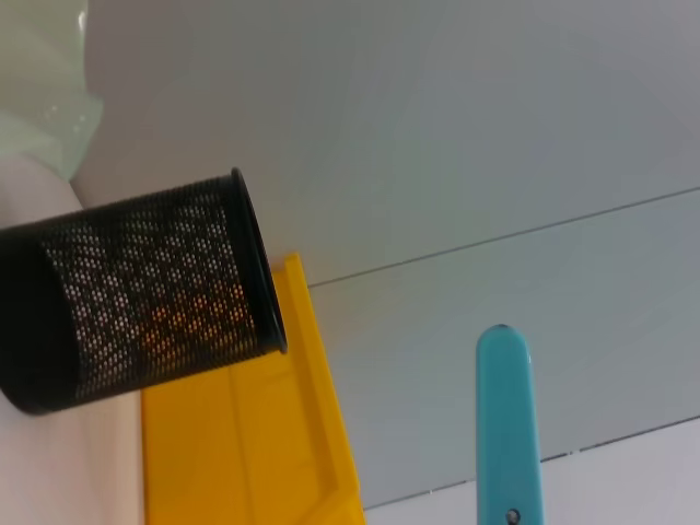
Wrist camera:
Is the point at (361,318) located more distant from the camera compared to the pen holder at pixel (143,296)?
Yes
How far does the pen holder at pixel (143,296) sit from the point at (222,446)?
17.1 cm
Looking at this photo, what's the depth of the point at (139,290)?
25.4 cm
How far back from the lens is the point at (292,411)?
40.1 cm
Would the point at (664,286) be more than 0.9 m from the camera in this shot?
No
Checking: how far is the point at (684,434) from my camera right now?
81.2 cm
